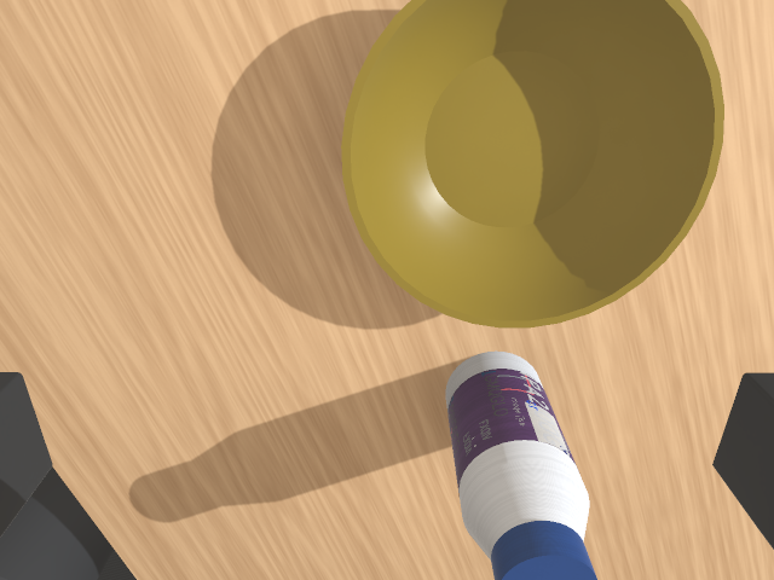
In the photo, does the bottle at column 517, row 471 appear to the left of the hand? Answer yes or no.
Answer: No.
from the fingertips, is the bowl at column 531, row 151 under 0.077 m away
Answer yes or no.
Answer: No.
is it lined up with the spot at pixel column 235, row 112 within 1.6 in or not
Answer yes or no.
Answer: No.
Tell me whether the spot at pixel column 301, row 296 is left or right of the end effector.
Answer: left
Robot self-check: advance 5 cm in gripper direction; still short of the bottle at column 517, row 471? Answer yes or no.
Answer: Yes.
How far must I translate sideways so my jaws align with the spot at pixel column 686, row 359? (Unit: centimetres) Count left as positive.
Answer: -13.7
